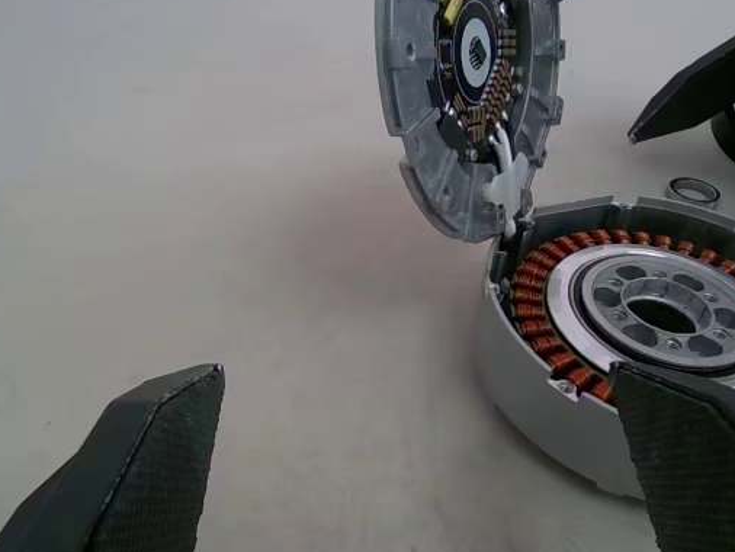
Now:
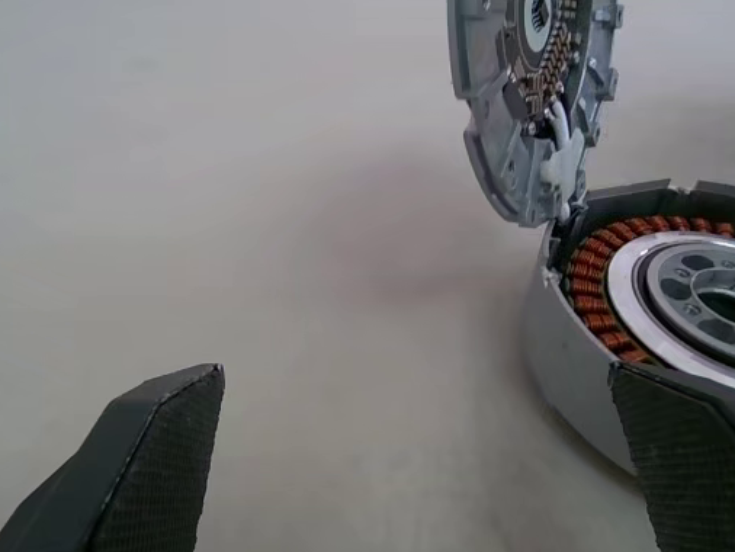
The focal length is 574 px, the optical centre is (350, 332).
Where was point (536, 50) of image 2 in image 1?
[476, 85]
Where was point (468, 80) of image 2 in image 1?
[399, 120]
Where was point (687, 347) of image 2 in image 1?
[612, 350]
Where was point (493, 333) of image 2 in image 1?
[449, 339]
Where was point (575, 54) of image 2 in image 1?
[518, 86]
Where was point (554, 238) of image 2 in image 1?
[501, 252]
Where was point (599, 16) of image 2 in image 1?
[539, 51]
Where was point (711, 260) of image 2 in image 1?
[643, 270]
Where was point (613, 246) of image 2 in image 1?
[557, 258]
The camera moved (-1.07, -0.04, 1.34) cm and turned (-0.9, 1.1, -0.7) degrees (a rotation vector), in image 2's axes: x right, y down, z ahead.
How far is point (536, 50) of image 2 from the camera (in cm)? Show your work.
Same point in image 1: (476, 85)
Lens distortion: small
Without the rotation = (476, 85) rotated by (0.9, -1.1, 0.7) degrees = (468, 77)
Disparity in x = 468 - 536 = -68 px
Pixels from centre = 468 - 350 = 118 px
Depth = (focal length * move right - pixels from centre * move ahead) / disparity = (574 * (-1.07) - 118 * 1.34) / (-68) = (-614.18 - 158.12) / (-68) = -772.3 / (-68) = 11.4 cm
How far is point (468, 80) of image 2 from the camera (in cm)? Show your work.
Same point in image 1: (399, 120)
Lens distortion: small
Without the rotation = (399, 120) rotated by (0.9, -1.1, 0.7) degrees = (391, 111)
Disparity in x = 391 - 468 = -77 px
Pixels from centre = 391 - 350 = 41 px
Depth = (focal length * move right - pixels from centre * move ahead) / disparity = (574 * (-1.07) - 41 * 1.34) / (-77) = (-614.18 - 54.94) / (-77) = -669.12 / (-77) = 8.7 cm
